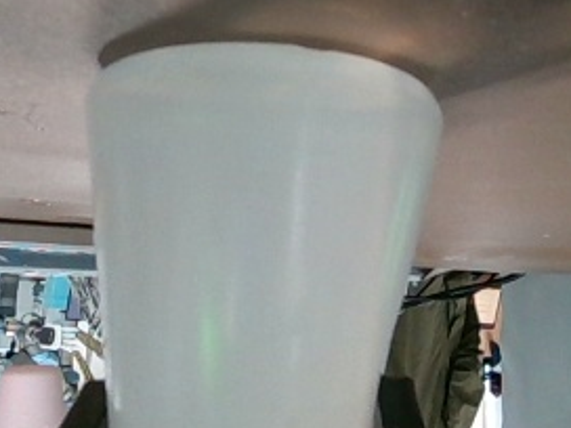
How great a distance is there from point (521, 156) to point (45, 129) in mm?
131

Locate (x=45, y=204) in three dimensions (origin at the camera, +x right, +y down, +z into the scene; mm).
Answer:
(-140, -6, 480)

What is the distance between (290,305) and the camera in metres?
0.13

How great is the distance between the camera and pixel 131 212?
0.435ft

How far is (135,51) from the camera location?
13.9 centimetres

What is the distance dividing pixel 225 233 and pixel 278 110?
0.02 meters

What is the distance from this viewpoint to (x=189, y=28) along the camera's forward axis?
12.4 centimetres

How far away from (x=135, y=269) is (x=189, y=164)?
0.02 meters

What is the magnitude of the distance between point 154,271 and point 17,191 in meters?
0.29

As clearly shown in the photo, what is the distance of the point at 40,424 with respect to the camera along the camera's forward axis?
65.7 centimetres

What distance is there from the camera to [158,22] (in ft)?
0.40

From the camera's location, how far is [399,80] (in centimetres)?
13.4

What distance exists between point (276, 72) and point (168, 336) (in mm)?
45

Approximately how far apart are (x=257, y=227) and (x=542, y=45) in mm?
52

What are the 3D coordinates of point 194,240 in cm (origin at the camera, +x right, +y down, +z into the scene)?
(-1.4, 0.4, 12.7)

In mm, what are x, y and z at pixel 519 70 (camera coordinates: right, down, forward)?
(39, -24, 134)

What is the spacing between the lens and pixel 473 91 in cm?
15.1

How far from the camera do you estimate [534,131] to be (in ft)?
0.60
